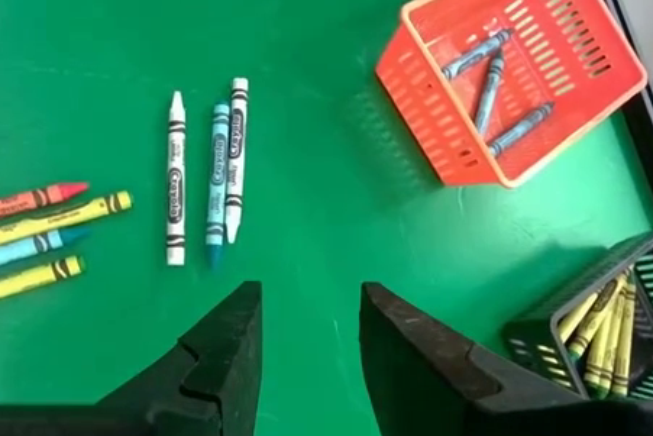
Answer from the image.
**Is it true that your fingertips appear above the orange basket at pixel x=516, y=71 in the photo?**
no

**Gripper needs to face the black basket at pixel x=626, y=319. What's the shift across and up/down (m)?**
right 0.230m; down 0.116m

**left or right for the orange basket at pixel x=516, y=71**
right

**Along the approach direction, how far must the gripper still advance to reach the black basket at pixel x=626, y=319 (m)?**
0.185m

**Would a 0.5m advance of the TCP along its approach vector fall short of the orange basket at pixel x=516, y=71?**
no

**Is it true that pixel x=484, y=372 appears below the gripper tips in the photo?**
yes

